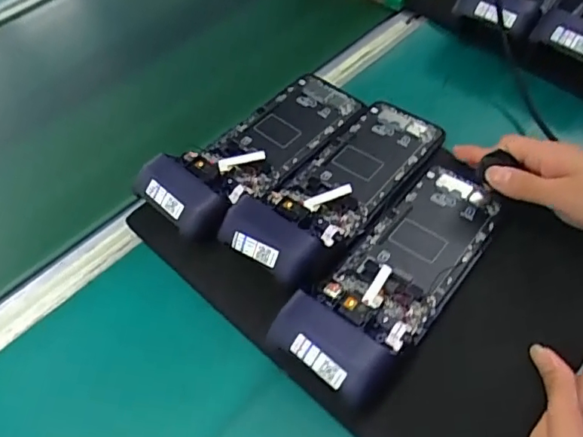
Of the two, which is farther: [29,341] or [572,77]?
[572,77]

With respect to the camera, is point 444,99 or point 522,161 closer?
point 522,161

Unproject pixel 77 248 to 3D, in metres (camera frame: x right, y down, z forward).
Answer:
(-0.189, 0.026, 0.473)

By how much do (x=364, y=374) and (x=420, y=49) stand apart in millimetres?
365

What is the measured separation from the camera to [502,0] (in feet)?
1.68

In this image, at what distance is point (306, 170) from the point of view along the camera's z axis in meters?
0.47

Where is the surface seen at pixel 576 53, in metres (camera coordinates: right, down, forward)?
(0.256, -0.148, 0.481)

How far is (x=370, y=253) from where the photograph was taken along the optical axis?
415mm

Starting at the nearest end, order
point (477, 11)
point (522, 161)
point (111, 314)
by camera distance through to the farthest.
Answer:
point (522, 161) < point (111, 314) < point (477, 11)

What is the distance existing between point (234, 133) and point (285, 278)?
0.18m

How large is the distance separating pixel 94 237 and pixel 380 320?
0.870 ft

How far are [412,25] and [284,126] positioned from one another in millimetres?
214

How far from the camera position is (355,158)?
47.3 centimetres

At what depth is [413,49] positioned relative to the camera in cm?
56.1

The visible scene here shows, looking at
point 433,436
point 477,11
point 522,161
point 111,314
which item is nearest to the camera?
point 433,436

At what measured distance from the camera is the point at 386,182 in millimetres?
454

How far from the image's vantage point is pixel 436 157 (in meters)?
0.47

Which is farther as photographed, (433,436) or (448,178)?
(448,178)

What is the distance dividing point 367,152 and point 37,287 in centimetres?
30.8

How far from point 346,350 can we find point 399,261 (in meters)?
0.10

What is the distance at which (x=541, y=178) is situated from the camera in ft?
1.27

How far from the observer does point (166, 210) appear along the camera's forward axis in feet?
1.38

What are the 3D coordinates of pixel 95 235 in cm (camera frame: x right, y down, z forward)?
(-17.4, 1.5, 47.7)
